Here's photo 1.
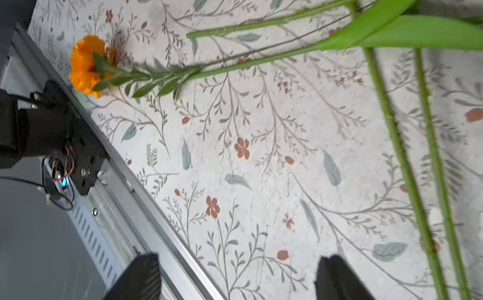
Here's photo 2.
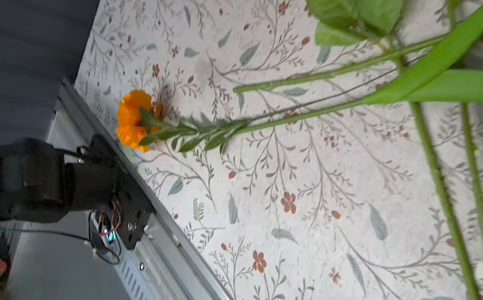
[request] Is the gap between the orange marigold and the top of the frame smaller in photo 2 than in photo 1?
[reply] No.
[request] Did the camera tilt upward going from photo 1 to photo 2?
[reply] Yes.
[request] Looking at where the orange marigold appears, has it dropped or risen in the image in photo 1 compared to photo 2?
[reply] Risen.
